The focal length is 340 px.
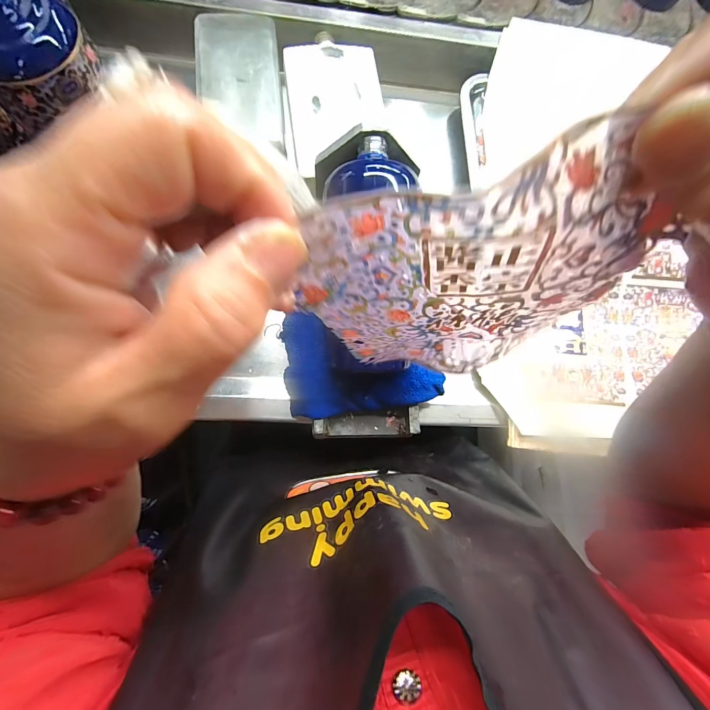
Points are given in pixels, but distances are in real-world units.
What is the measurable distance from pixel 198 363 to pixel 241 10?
0.520 metres

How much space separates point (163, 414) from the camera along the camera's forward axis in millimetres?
80

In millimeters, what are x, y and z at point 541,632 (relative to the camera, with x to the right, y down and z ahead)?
(91, 135, 164)

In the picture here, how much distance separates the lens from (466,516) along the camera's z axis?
24.7cm

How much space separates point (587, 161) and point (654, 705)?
219mm

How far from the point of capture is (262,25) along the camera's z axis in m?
0.387

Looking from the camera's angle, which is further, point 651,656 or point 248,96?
point 248,96

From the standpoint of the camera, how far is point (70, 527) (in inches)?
6.68

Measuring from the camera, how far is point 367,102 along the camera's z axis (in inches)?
14.77

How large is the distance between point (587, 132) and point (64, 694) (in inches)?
11.56

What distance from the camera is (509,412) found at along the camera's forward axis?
363 mm

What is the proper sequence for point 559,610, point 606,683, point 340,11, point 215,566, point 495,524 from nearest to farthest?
point 606,683
point 559,610
point 215,566
point 495,524
point 340,11

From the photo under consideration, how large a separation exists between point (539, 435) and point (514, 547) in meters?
0.164

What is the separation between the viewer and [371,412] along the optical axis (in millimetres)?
344

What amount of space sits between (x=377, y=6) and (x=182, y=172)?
1.765ft

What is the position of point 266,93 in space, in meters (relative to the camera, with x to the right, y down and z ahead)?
(-0.098, -0.288, 0.369)

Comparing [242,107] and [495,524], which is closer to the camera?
[495,524]

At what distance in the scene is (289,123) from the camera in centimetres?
36.5

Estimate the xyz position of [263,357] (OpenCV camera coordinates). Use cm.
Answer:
(-9.7, 0.3, 35.6)

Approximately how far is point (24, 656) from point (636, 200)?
310 mm

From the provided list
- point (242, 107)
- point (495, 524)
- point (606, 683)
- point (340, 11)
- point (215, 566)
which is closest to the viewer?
point (606, 683)

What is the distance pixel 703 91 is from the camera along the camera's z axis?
71 mm

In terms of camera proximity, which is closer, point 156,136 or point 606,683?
point 156,136
